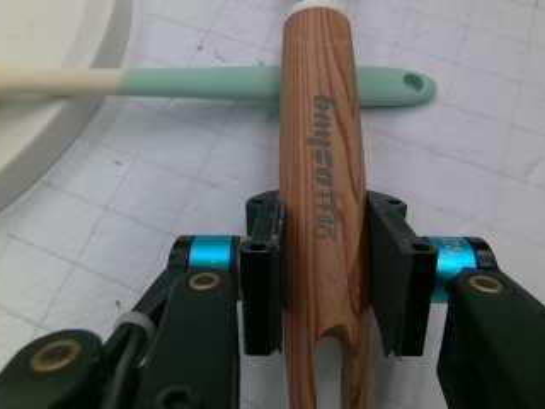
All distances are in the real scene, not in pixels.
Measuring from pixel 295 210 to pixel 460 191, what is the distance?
0.066 metres

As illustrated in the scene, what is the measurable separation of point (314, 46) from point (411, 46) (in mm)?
61

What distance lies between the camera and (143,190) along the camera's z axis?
125mm

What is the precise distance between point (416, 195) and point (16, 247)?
0.131 m

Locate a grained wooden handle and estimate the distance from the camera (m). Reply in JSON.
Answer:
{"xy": [326, 171], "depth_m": 0.088}

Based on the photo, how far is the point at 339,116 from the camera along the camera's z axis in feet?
0.308

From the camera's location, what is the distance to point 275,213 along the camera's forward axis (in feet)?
0.274

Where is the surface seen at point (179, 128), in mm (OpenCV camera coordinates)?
(-33, -27, 132)

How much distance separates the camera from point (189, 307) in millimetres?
63

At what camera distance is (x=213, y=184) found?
12.5cm

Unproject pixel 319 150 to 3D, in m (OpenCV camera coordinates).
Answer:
(0.011, -0.013, 0.089)

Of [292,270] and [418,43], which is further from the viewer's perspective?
[418,43]

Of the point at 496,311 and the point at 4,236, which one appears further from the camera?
the point at 4,236

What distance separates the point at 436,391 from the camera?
0.101 meters

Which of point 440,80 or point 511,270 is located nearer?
point 511,270

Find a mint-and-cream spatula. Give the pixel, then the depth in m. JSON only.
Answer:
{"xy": [183, 80], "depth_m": 0.122}

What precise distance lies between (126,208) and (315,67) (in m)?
0.075

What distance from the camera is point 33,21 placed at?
139 millimetres

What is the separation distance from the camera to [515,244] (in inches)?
4.45
